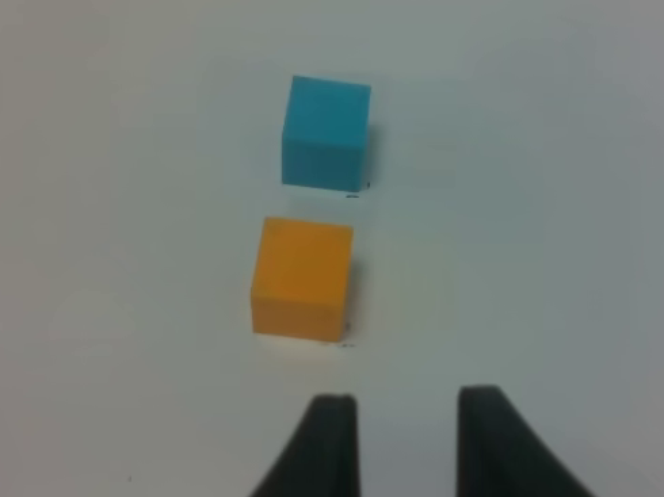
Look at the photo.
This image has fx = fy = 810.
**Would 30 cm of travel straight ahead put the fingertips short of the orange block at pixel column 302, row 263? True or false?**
False

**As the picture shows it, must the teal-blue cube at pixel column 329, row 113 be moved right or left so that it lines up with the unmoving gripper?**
Right

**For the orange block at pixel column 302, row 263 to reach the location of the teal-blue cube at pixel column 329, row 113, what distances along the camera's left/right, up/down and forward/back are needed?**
Right 1.0 cm / up 7.2 cm / forward 4.6 cm

